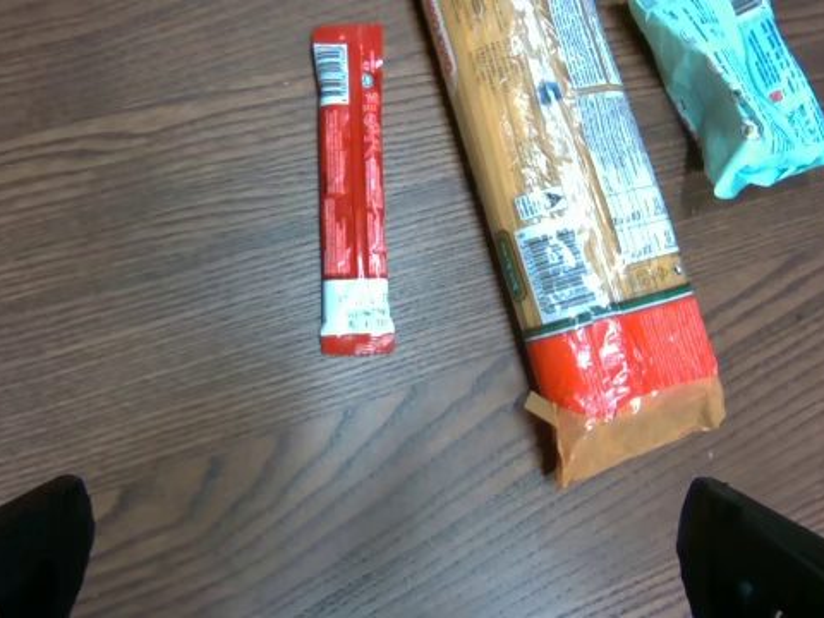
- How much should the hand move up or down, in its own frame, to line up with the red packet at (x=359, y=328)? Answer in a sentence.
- For the arm to point straight at the red packet at (x=359, y=328), its up/down shift in the gripper's frame is 4.5cm down.
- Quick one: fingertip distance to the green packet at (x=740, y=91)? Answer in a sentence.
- From the fingertips, the distance to the green packet at (x=740, y=91) comes to 28.0cm.
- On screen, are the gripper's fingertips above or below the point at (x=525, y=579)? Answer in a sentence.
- In the picture, the gripper's fingertips are above the point at (x=525, y=579).
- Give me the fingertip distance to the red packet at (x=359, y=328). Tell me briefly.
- Distance from the fingertips to the red packet at (x=359, y=328): 15.7cm.
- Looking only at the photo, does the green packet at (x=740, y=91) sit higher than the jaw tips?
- Yes.
